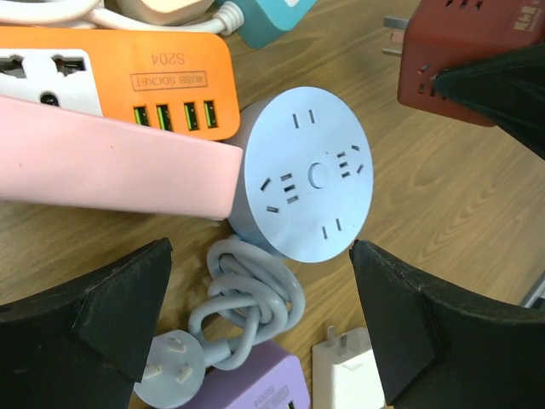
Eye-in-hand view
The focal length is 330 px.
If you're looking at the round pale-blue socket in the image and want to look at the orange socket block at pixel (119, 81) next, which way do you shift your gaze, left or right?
Left
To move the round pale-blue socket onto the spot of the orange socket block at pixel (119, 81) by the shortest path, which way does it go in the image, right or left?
Left
